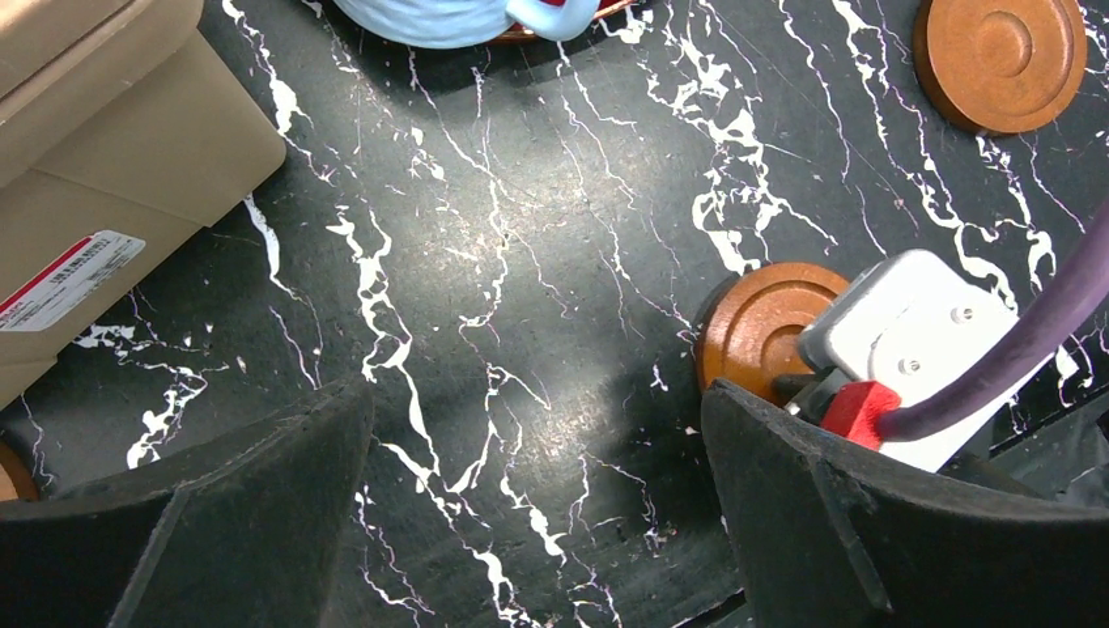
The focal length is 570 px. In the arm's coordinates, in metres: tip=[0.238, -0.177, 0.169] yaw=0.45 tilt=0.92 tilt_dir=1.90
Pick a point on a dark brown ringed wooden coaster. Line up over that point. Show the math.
Dark brown ringed wooden coaster: pixel (760, 314)
Going straight down, the gripper lands at: (493, 361)
Offset right in the image ≈ 0.145 m
Offset up in the image ≈ 0.026 m
Image right, in the arm's axes = (cos(yaw), sin(yaw)) = (cos(0.45), sin(0.45)) = (0.900, 0.435)
Image up, in the arm's axes = (-sin(yaw), cos(yaw)) = (-0.435, 0.900)
Move = offset right × image right + offset up × image up = 0.145 × (0.900, 0.435) + 0.026 × (-0.435, 0.900) = (0.119, 0.086) m
New position = tip + move = (0.238, -0.177) + (0.119, 0.086) = (0.357, -0.091) m
Length of the move = √(0.119² + 0.086²) = 0.147 m
Already lined up (within 0.02 m)? 0.147 ≥ 0.02, so no
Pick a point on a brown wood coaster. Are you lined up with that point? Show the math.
Brown wood coaster: pixel (999, 49)
Going straight down, the gripper lands at: (493, 361)
Offset right in the image ≈ 0.305 m
Offset up in the image ≈ 0.189 m
Image right, in the arm's axes = (cos(yaw), sin(yaw)) = (cos(0.45), sin(0.45)) = (0.900, 0.435)
Image up, in the arm's axes = (-sin(yaw), cos(yaw)) = (-0.435, 0.900)
Move = offset right × image right + offset up × image up = 0.305 × (0.900, 0.435) + 0.189 × (-0.435, 0.900) = (0.192, 0.303) m
New position = tip + move = (0.238, -0.177) + (0.192, 0.303) = (0.430, 0.126) m
Length of the move = √(0.192² + 0.303²) = 0.359 m
Lined up (within 0.02 m)? 0.359 ≥ 0.02, so no
